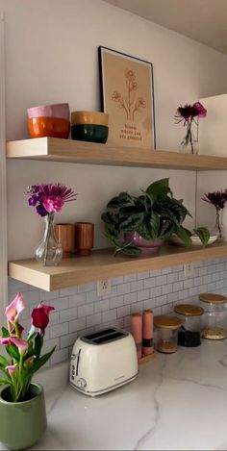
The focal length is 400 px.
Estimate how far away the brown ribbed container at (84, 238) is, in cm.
146.3
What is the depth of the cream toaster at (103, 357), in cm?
143.0
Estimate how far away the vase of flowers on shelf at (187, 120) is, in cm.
188.5
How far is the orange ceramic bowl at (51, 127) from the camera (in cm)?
123.8
